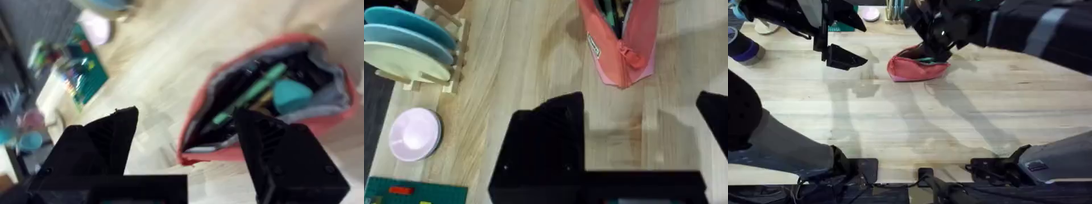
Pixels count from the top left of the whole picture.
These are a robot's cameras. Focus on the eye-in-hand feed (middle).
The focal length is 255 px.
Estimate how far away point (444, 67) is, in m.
0.36
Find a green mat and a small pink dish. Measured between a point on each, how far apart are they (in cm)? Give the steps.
Green mat: pixel (438, 193), depth ≈ 36.8 cm
Small pink dish: pixel (409, 135), depth ≈ 38.9 cm
Gap across the image ≈ 9.7 cm
Depth gap = 38.9 - 36.8 = 2.1 cm
Straight-line distance = √(gap across the image² + depth gap²) = √(9.7² + 2.1²) = 9.9 cm
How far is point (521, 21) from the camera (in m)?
0.43
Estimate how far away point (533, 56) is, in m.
0.41
